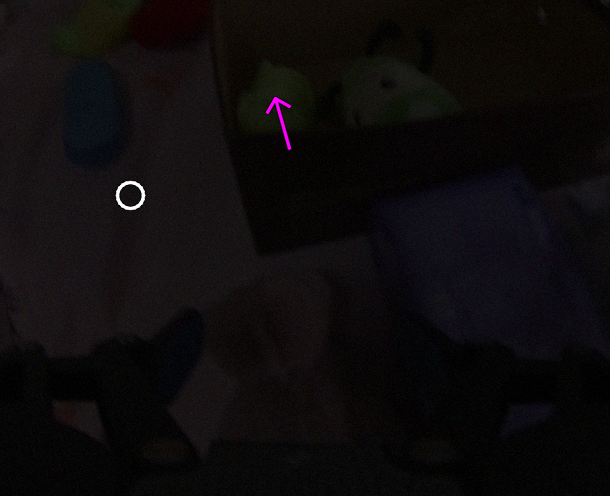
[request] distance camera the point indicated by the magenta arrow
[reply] Approx. 12.1 inches.
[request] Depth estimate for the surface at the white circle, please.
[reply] Approx. 14.1 inches.
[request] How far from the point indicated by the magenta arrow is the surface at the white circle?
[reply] Approx. 5.8 inches.
